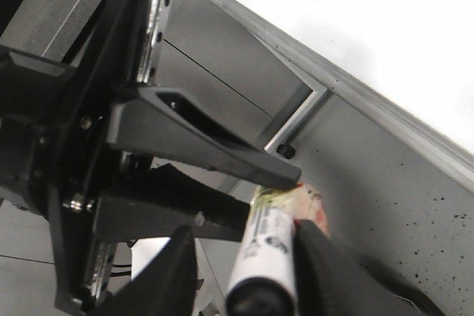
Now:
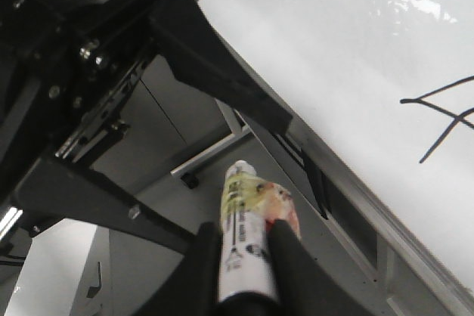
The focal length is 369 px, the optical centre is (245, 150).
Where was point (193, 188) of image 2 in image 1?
[291, 158]
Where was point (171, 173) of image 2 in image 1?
[266, 149]
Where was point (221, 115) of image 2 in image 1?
[296, 77]
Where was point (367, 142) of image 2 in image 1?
[397, 59]
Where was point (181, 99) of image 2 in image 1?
[250, 75]
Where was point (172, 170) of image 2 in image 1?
[265, 146]
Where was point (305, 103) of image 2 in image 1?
[321, 38]
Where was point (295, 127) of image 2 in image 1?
[320, 69]
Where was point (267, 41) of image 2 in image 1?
out of view
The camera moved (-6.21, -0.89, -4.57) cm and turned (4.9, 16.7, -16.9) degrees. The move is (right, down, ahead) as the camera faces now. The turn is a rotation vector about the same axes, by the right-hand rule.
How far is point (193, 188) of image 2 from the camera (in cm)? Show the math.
Match in image 1: (291, 158)
Lens distortion: small
Corrected for the turn = (291, 158) rotated by (-4.9, -16.7, 16.9) degrees = (175, 187)
Shift in x = 175 − 193 = -18 px
Pixels from centre = 175 − 245 = -70 px
Depth = (focal length × move right − pixels from centre × move ahead) / shift = (369 × (-6.21) − (-70) × (-4.57)) / (-18) = (-2291.49 − 319.9) / (-18) = -2611.39 / (-18) = 145.1 cm
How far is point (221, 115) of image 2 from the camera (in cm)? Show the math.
Match in image 1: (296, 77)
Lens distortion: small
Corrected for the turn = (296, 77) rotated by (-4.9, -16.7, 16.9) degrees = (203, 111)
Shift in x = 203 − 221 = -18 px
Pixels from centre = 203 − 245 = -42 px
Depth = (focal length × move right − pixels from centre × move ahead) / shift = (369 × (-6.21) − (-42) × (-4.57)) / (-18) = (-2291.49 − 191.94) / (-18) = -2483.43 / (-18) = 138.0 cm
